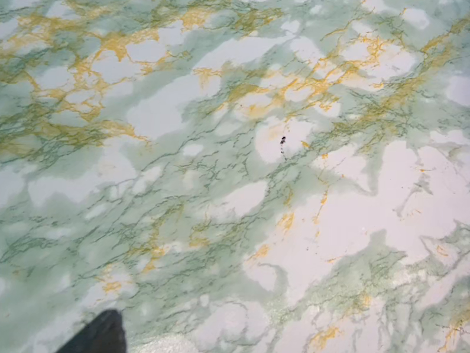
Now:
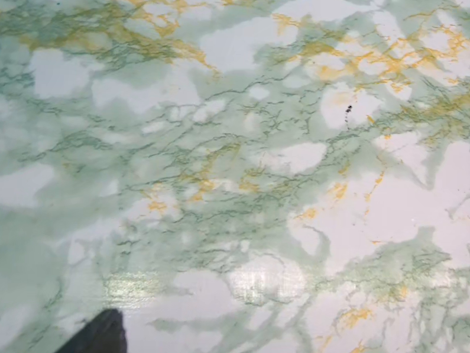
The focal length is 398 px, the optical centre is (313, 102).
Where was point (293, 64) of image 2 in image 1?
[221, 113]
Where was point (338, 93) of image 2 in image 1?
[270, 128]
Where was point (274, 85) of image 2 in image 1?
[206, 138]
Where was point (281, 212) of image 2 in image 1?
[234, 257]
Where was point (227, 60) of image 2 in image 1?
[156, 126]
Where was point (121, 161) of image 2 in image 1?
[69, 253]
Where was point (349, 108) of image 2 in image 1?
[282, 139]
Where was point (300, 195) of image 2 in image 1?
[250, 236]
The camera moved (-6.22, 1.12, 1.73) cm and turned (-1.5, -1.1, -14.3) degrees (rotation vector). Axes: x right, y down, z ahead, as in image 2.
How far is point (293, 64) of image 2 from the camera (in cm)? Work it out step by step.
Match in image 1: (221, 113)
Lens distortion: small
Corrected for the turn = (221, 113) rotated by (1.5, 1.1, 14.3) degrees = (230, 81)
Shift in x = 230 - 293 = -63 px
Pixels from centre = 230 - 313 = -83 px
Depth = (focal length * move right - pixels from centre * move ahead) / shift = (398 * (-6.22) - (-83) * 1.73) / (-63) = (-2475.56 - (-143.59)) / (-63) = -2331.97 / (-63) = 37.0 cm
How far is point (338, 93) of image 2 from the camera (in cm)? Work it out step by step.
Match in image 1: (270, 128)
Lens distortion: small
Corrected for the turn = (270, 128) rotated by (1.5, 1.1, 14.3) degrees = (274, 107)
Shift in x = 274 - 338 = -64 px
Pixels from centre = 274 - 313 = -39 px
Depth = (focal length * move right - pixels from centre * move ahead) / shift = (398 * (-6.22) - (-39) * 1.73) / (-64) = (-2475.56 - (-67.47)) / (-64) = -2408.09 / (-64) = 37.6 cm
